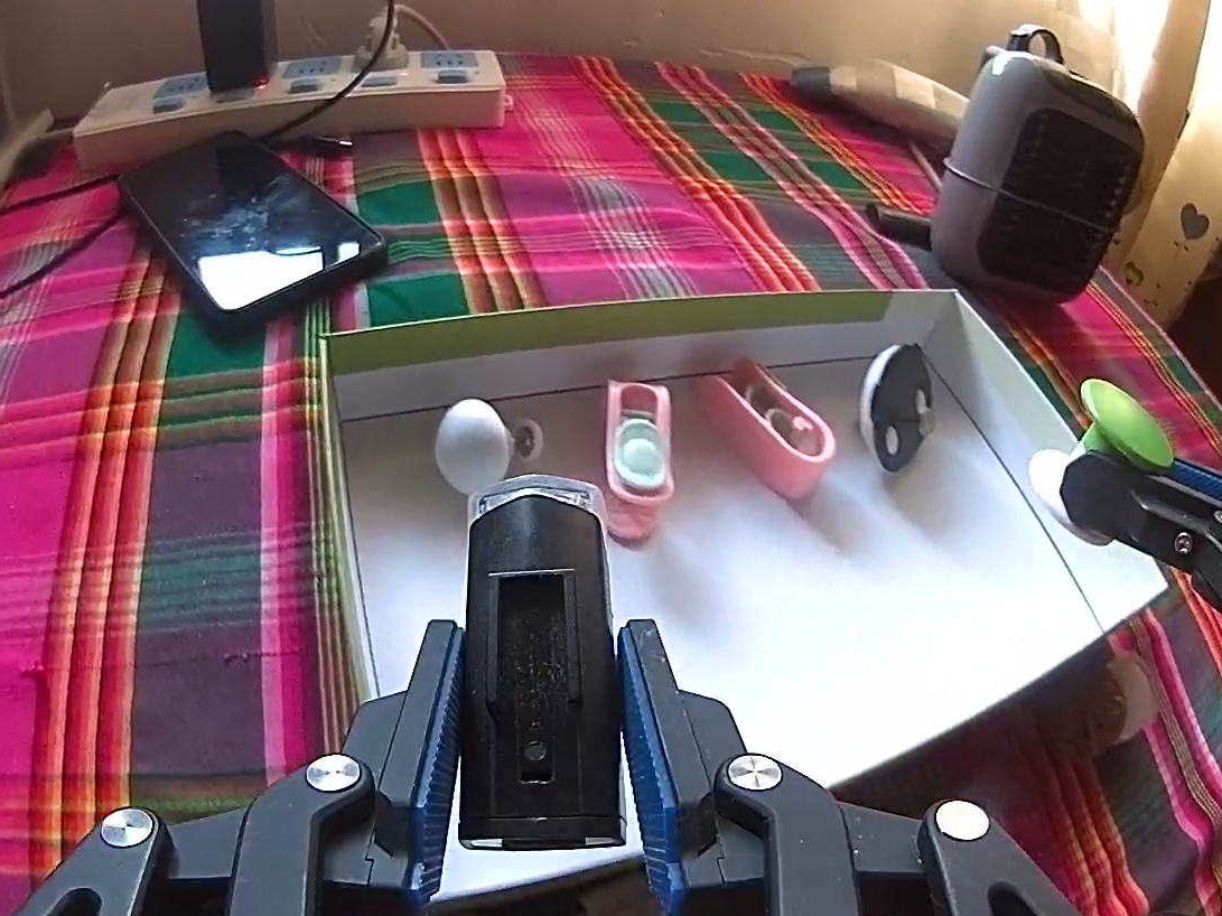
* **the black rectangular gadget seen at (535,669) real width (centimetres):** 2.4
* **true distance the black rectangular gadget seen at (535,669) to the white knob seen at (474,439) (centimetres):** 8.5
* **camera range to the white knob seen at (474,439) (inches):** 7.1
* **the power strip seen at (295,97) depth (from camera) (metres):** 0.319
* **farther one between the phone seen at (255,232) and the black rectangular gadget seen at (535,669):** phone
